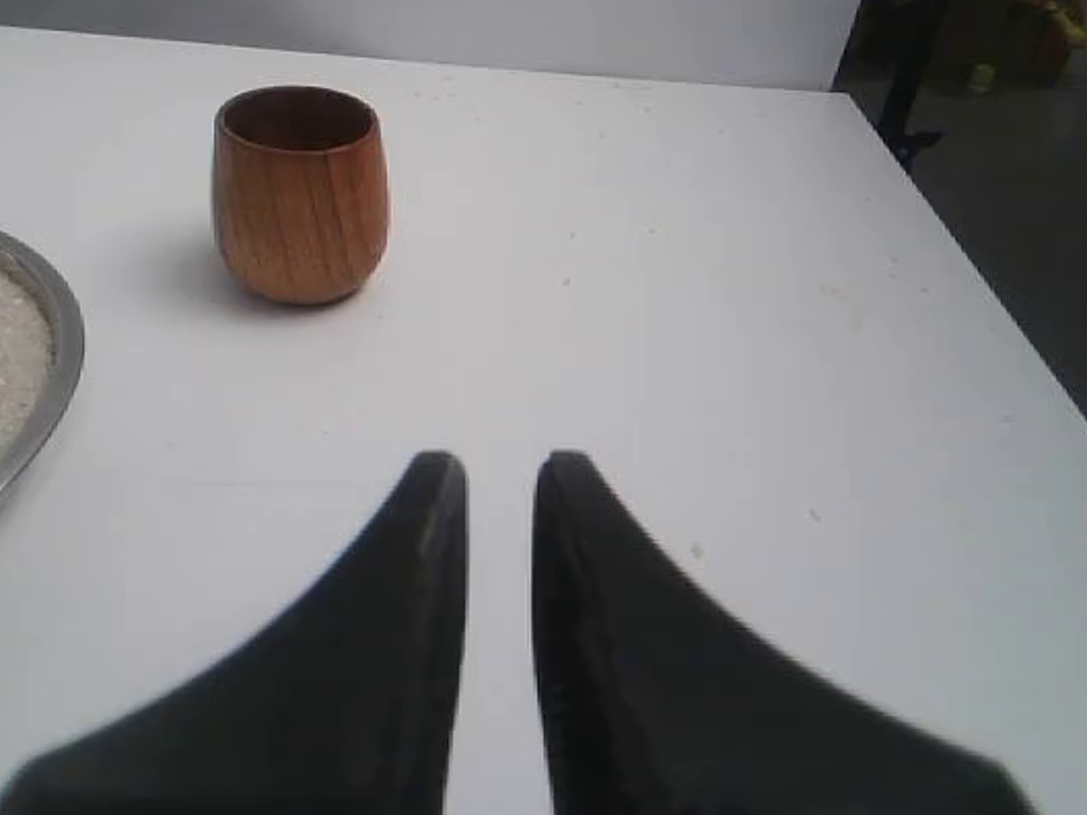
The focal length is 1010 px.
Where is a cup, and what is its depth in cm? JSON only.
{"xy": [299, 194], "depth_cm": 40.2}
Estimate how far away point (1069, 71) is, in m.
3.535
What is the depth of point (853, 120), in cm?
69.6
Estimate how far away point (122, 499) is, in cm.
35.1
